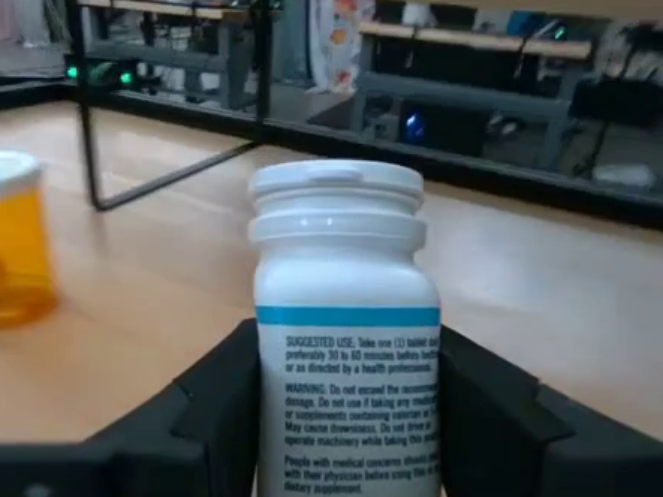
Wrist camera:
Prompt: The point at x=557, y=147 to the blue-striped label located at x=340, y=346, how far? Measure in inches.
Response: 118.6in

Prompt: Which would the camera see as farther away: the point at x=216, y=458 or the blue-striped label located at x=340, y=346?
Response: The blue-striped label located at x=340, y=346

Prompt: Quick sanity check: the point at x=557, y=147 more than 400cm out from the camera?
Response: No

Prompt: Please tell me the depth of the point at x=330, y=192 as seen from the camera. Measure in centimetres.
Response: 8.9cm

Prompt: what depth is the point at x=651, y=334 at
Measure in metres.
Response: 0.243m

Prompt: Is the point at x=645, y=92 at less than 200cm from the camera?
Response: No

